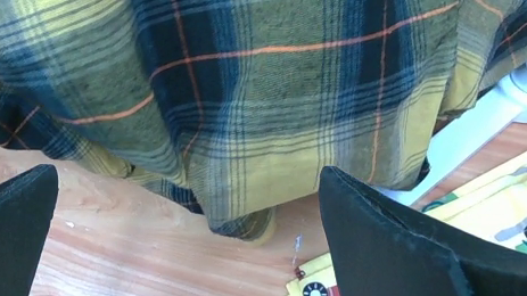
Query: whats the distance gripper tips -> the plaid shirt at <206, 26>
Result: approx. 2.8 inches
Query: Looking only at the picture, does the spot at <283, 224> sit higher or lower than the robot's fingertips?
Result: lower
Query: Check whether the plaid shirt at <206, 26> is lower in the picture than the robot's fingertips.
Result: no
